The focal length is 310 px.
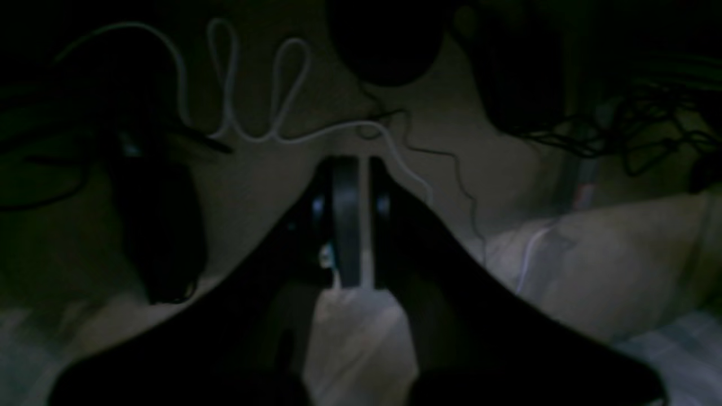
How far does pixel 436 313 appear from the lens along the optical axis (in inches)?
2.59

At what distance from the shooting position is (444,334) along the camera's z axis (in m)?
0.064
